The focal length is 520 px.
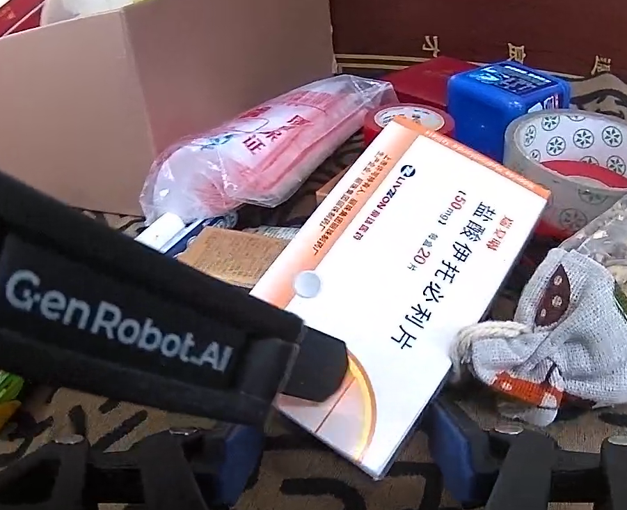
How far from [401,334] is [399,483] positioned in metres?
0.05

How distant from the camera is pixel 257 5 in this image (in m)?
0.32

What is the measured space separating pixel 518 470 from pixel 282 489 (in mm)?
90

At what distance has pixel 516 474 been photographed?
7.6 centimetres

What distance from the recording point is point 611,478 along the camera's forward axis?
0.07m

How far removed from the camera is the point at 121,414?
0.18 metres

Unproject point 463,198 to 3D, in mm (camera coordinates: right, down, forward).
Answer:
(47, -18, 159)

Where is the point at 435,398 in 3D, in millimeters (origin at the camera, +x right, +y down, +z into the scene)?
(35, 41, 142)

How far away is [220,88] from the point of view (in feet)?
1.00

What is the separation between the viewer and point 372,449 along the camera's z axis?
140 millimetres

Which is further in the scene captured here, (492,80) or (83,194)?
(83,194)

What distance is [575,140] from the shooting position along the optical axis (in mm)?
261

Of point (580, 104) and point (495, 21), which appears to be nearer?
point (580, 104)

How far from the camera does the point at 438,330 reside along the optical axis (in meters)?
0.15

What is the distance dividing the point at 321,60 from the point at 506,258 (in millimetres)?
334

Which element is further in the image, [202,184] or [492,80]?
[492,80]

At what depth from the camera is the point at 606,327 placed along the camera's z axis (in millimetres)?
131

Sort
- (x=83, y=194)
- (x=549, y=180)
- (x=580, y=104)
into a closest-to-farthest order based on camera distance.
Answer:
(x=549, y=180) < (x=83, y=194) < (x=580, y=104)

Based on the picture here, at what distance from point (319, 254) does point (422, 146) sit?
1.92 inches

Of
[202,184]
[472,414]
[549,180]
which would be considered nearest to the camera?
[472,414]

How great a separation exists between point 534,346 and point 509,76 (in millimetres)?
196

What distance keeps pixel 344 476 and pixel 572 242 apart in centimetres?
10.4

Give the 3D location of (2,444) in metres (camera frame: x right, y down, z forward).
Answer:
(-0.122, 0.071, 0.165)
